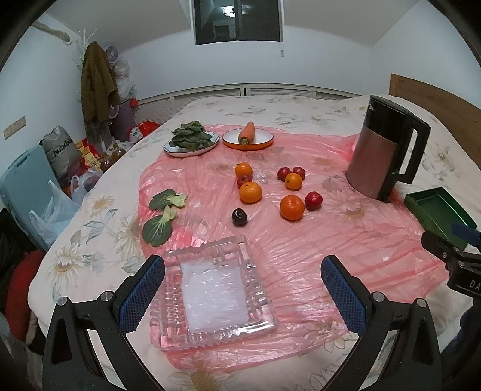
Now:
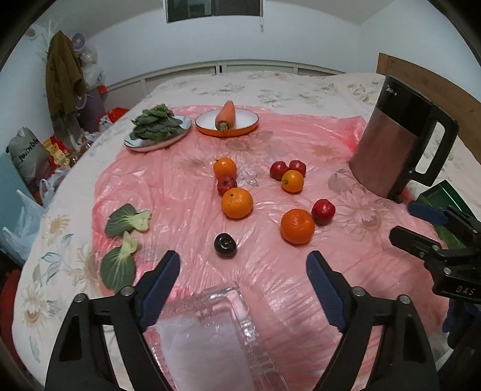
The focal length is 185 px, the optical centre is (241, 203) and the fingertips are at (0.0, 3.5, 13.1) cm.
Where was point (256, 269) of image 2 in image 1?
[259, 232]
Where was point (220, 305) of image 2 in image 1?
[231, 255]
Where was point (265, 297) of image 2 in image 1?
[264, 250]
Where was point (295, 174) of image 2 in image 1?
[296, 176]
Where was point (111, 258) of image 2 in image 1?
[152, 222]
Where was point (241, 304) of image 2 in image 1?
[246, 253]
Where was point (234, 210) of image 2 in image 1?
[247, 195]
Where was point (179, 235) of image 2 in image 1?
[207, 210]
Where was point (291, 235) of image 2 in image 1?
[286, 212]
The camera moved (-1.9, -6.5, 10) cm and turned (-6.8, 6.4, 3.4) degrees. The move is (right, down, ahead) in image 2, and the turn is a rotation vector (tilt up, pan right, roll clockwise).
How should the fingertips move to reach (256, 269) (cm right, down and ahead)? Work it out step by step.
Same point in image 1: (259, 232)
Lens distortion: small
Without the rotation = (259, 232) rotated by (6.8, -6.4, -3.4) degrees = (239, 209)
Parallax in y = 209 − 269 = -60 px
Pixels from centre = 209 − 203 = 6 px
Depth = (focal length × move down − pixels from centre × move ahead) ÷ parallax = (185 × (-6.5) − 6 × 10) ÷ (-60) = (-1202.5 − 60) ÷ (-60) = -1262.5 ÷ (-60) = 21.0 cm
Right of the camera ≈ 1.8 cm
Down from the camera ≈ 7.8 cm
Offset = (right, down, depth) − fingertips = (1.8, 7.8, 21.0) − (0.0, 3.5, 13.1) = (1.8, 4.3, 7.9) cm
Between the fingers? no
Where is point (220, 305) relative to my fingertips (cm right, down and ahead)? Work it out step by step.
Same point in image 1: (231, 255)
Lens distortion: too large to triangulate
Estimated depth ≈ 17.1 cm
Right of the camera ≈ -2.2 cm
Down from the camera ≈ 10.6 cm
Offset = (right, down, depth) − fingertips = (-2.2, 10.6, 17.1) − (0.0, 3.5, 13.1) = (-2.2, 7.1, 4.0) cm
Between the fingers? no
